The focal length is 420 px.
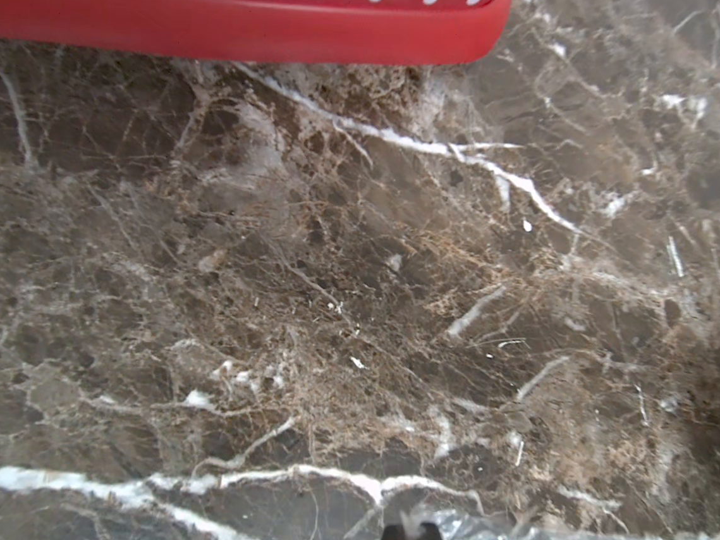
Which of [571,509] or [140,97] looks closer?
[140,97]

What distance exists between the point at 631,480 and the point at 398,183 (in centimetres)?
21.6

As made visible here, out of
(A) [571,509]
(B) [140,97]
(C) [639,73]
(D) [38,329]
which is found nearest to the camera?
(D) [38,329]

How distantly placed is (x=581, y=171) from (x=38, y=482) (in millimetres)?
297

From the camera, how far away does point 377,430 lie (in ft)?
0.655

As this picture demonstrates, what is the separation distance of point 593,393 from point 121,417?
0.239 metres

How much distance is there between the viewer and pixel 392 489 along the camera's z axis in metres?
0.197

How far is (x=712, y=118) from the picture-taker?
0.287 metres

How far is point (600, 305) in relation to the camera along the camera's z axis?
24.2cm

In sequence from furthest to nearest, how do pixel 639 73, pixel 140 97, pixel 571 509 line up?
pixel 639 73, pixel 571 509, pixel 140 97

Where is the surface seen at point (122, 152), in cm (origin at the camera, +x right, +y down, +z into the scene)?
(-9.5, -4.4, 19.0)

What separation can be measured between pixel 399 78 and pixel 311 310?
0.121 meters

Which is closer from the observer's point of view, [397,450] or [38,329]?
[38,329]

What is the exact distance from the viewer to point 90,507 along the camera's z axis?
16.9 centimetres

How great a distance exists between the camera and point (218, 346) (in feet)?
0.616

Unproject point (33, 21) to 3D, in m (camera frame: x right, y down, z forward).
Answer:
(-0.109, -0.078, 0.166)

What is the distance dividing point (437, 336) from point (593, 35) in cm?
20.8

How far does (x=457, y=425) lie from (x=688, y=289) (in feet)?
0.620

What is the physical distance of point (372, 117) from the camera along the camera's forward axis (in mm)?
219

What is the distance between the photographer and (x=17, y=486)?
0.542 feet

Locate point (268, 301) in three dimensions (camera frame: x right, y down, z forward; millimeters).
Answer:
(-40, 14, 195)

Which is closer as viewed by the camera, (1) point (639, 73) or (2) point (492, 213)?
(2) point (492, 213)

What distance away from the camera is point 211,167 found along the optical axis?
0.197m
